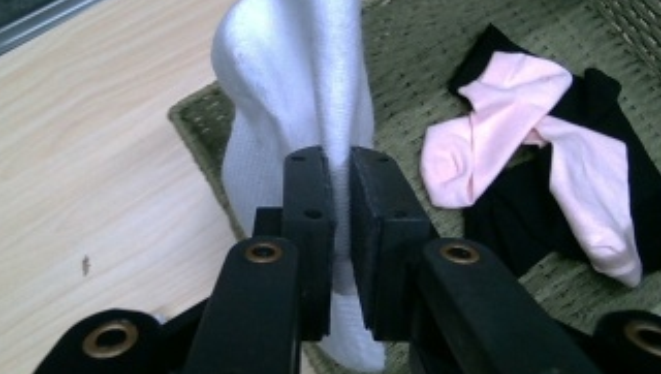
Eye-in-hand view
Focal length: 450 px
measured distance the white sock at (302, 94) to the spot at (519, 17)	35.4 centimetres.
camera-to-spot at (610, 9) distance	41.2 centimetres.
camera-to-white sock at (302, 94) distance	14.4 centimetres.
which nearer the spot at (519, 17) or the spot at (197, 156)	The spot at (197, 156).
